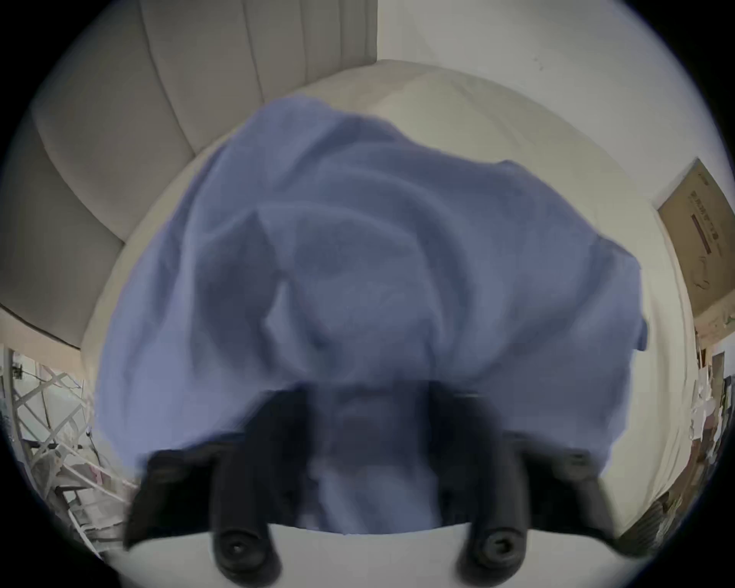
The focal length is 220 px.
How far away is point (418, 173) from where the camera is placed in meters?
0.19

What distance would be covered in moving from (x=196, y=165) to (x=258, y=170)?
0.429 ft

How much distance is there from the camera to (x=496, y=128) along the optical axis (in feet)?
0.74

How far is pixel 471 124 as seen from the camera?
22.2 cm

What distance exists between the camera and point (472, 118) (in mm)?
233

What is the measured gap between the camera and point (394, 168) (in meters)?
0.19

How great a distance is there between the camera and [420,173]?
0.19 metres

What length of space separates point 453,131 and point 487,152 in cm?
5.2

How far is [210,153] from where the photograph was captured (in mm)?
209

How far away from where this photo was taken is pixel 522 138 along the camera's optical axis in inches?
8.80

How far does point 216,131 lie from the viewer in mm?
209

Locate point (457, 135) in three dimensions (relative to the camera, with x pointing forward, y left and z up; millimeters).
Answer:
(203, -109, 194)

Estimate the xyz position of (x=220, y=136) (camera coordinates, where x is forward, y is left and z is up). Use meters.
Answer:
(0.220, 0.223, 0.241)

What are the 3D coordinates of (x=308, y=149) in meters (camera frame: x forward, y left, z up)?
(0.188, 0.062, 0.151)
